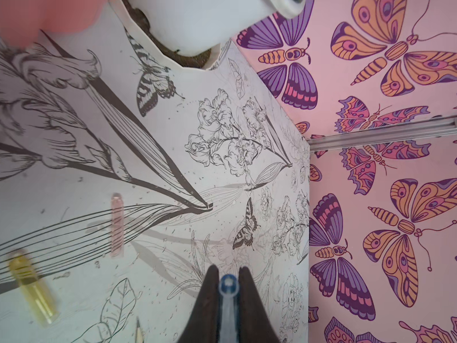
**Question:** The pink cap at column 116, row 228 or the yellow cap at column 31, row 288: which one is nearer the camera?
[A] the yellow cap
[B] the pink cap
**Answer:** A

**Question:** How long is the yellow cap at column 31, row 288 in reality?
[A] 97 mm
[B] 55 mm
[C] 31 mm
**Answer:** B

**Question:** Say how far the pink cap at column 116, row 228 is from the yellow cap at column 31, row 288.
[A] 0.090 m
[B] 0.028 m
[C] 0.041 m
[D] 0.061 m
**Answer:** D

